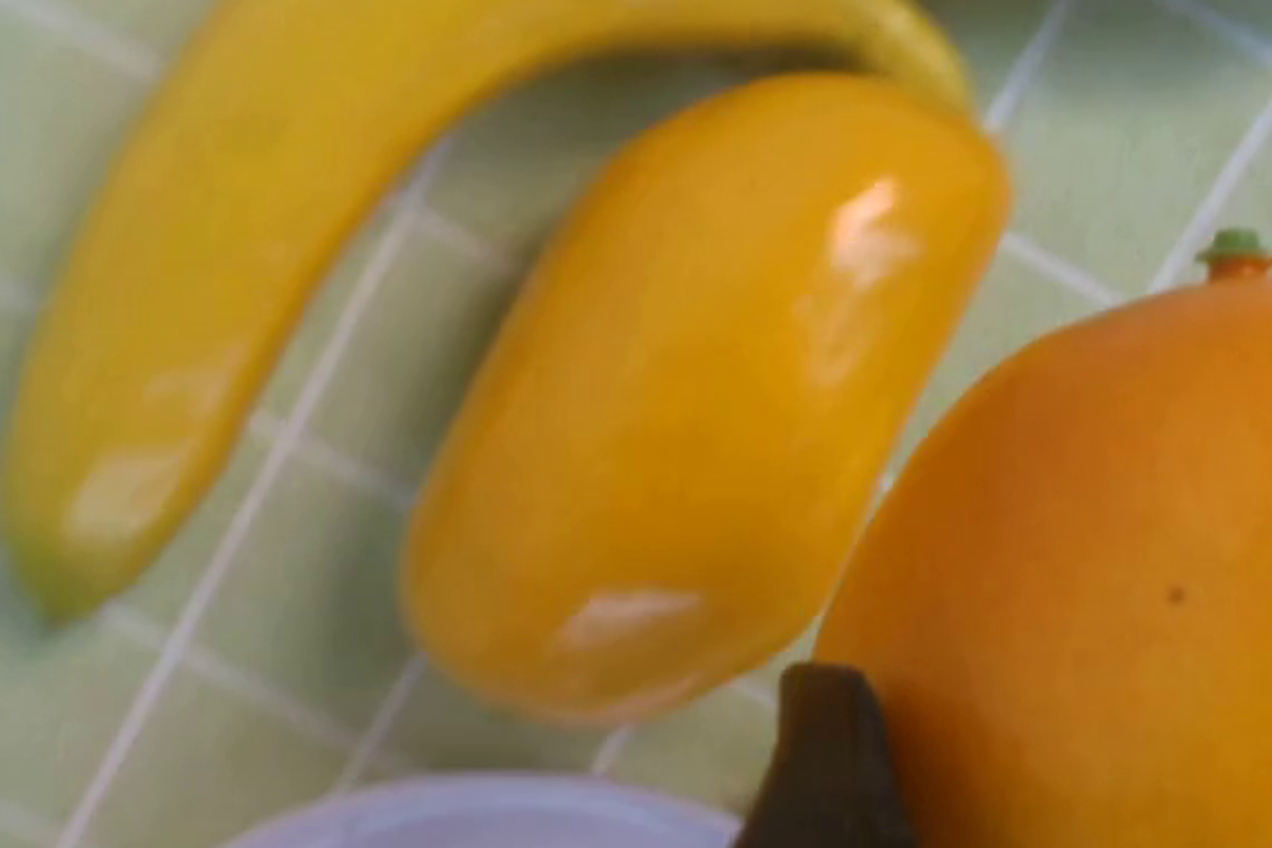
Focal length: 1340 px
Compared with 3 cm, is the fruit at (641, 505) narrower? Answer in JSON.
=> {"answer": false}
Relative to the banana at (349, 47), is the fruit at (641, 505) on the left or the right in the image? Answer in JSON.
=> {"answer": "right"}
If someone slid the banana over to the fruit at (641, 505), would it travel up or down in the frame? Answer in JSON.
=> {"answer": "down"}
